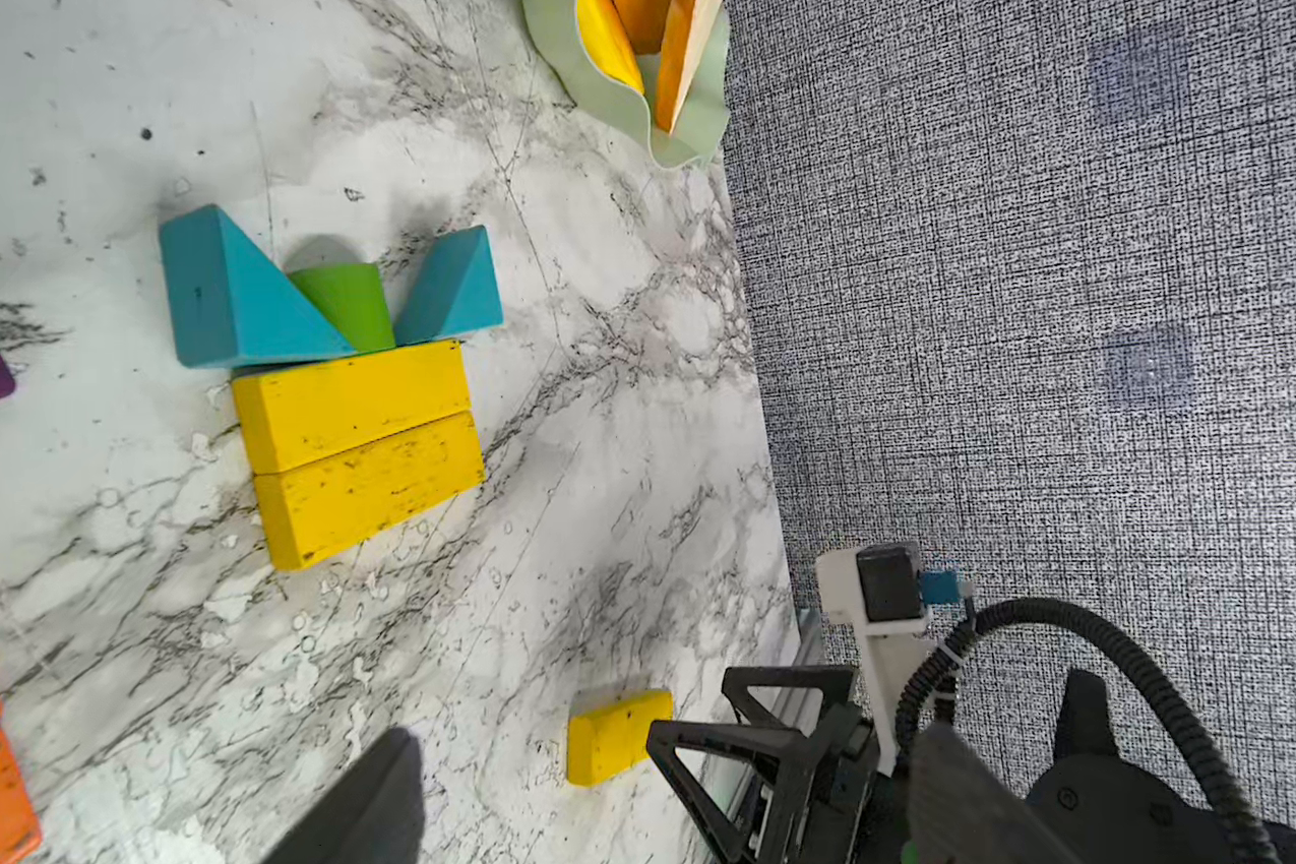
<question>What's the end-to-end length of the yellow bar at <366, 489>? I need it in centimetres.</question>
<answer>around 8.7 cm</answer>
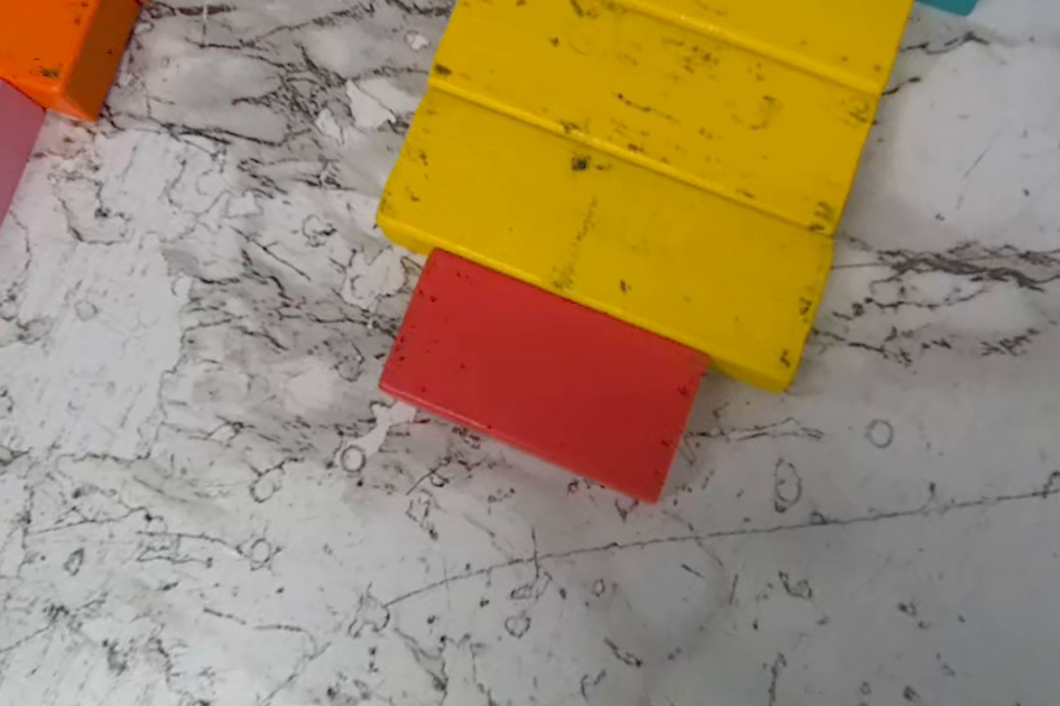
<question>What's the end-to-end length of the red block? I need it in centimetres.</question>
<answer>around 6.0 cm</answer>
